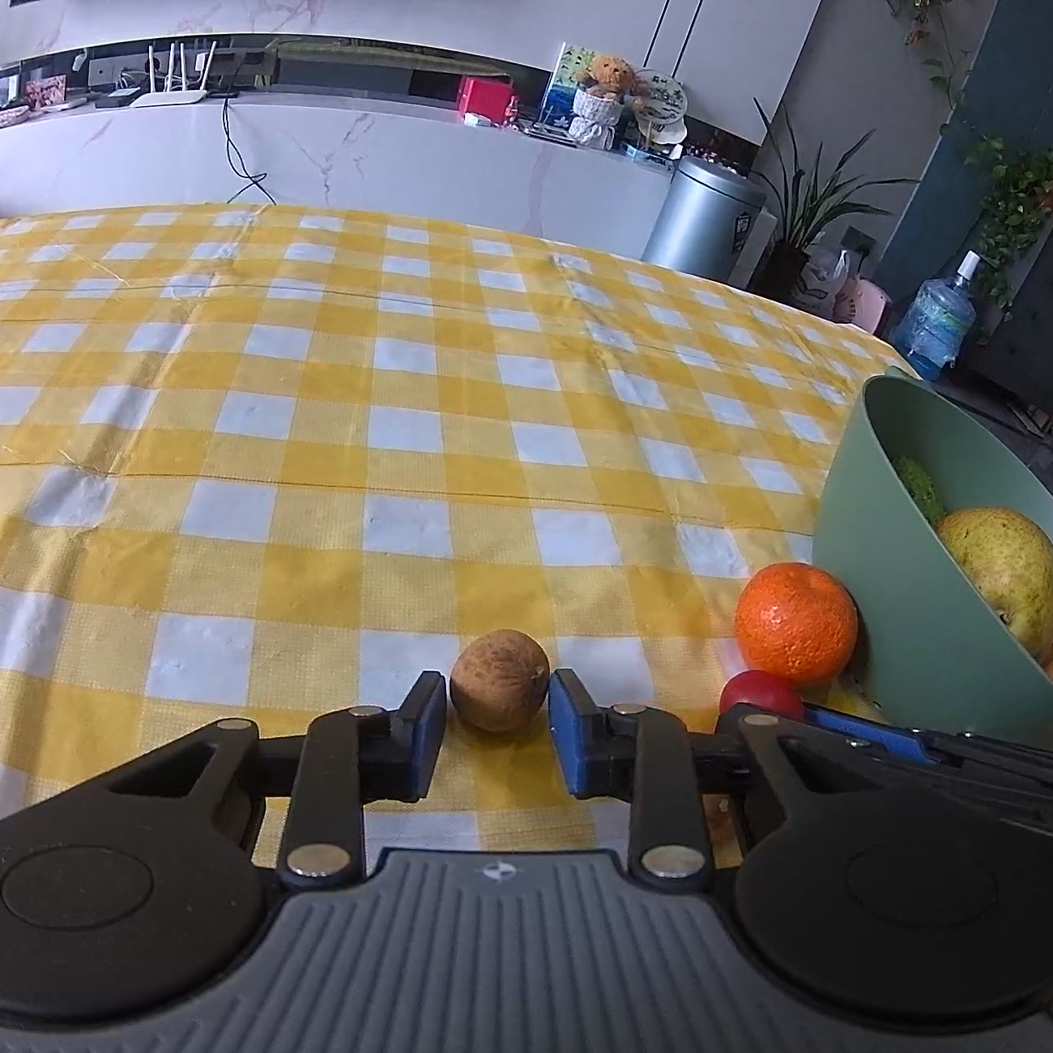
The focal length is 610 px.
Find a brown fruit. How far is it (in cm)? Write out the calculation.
Location: (501, 671)
Opposite edges: (474, 726), (525, 635)
Span in the image = sqrt((525 - 474)^2 + (726 - 635)^2) = 104 px
Actual span: about 2.7 cm
Depth = focal length * actual span / span in the image = 610 * 2.7 / 104 = 15.8 cm
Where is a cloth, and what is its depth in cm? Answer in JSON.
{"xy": [172, 470], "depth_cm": 19.6}
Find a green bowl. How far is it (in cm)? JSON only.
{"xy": [938, 659], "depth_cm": 15.5}
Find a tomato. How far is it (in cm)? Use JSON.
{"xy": [758, 688], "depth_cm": 17.1}
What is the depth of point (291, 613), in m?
0.17
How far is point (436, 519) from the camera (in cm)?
21.2
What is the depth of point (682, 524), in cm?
24.4
